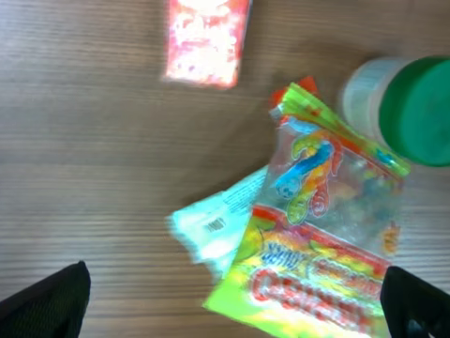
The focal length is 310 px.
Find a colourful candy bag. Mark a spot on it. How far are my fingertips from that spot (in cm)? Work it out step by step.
Where the fingertips would meet: pixel (234, 280), depth ≈ 9.5 cm
Colourful candy bag: pixel (207, 22), depth ≈ 19.7 cm
Forward = object depth - fingertip depth = 19.7 - 9.5 = 10.2 cm
Right of the fingertips ≈ -1.8 cm
Down from the fingertips ≈ -13.0 cm
Straight-line distance = sqrt(forward^2 + right^2 + down^2) = sqrt(10.2^2 + (-1.8)^2 + (-13.0)^2) = 16.6 cm
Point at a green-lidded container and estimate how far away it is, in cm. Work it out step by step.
Location: (424, 103)
Edges: (424, 57), (424, 164)
Size in pixels = 164 - 57 = 107 px
Physical size ≈ 6.5 cm
Depth = focal length * physical size / size in pixels = 310 * 6.5 / 107 = 18.8 cm
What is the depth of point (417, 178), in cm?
28.6
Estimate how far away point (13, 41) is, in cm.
21.7
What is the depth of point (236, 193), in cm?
25.9
